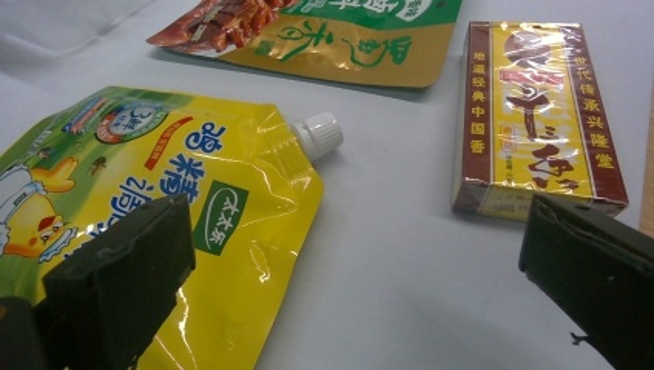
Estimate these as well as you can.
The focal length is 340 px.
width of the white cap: 21 mm
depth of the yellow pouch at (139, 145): 174 mm
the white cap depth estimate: 166 mm
